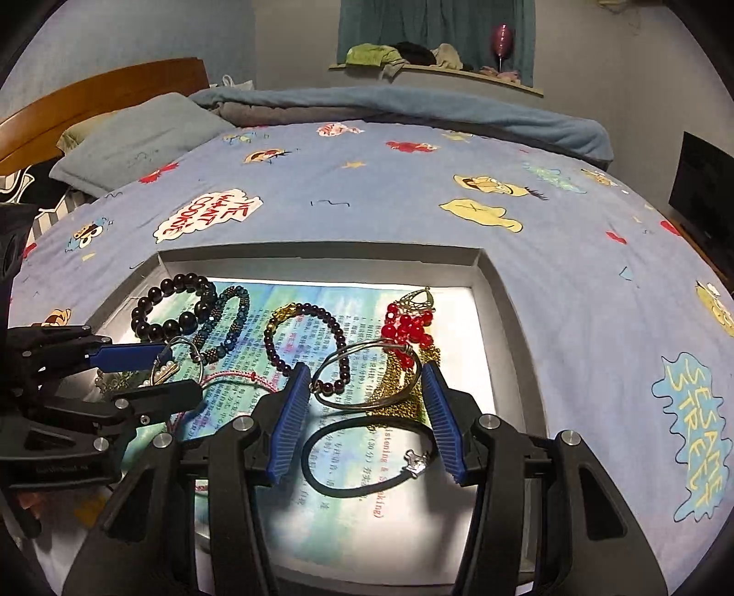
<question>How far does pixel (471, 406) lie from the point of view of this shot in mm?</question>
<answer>85 millimeters</answer>
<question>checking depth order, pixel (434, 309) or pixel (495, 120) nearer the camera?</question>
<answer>pixel (434, 309)</answer>
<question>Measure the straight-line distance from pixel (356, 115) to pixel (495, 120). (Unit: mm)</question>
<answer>509 millimeters</answer>
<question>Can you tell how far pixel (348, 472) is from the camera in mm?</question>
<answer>109 millimeters</answer>
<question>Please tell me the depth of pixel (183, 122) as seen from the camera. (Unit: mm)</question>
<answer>749 millimeters</answer>
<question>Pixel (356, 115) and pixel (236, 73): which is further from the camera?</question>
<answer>pixel (236, 73)</answer>
